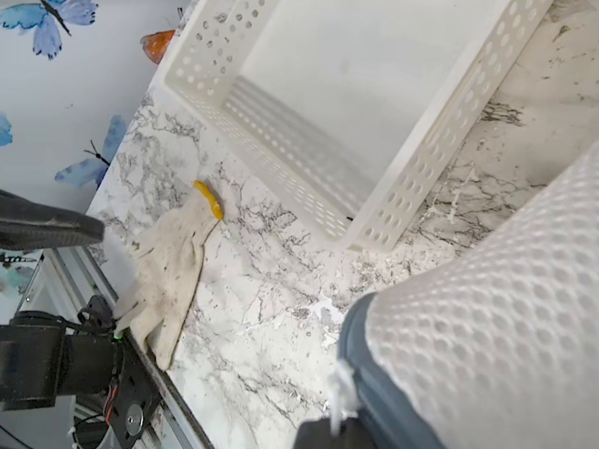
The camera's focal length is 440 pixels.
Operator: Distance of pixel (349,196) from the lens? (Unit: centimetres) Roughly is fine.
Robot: about 40 centimetres
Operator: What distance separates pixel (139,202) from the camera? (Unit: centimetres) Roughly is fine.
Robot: about 63 centimetres
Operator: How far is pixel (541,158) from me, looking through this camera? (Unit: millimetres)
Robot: about 307 millimetres
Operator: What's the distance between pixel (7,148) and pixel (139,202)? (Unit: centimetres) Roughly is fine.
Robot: about 24 centimetres
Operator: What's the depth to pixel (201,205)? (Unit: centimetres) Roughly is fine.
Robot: about 53 centimetres
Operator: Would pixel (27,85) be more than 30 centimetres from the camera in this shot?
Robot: yes
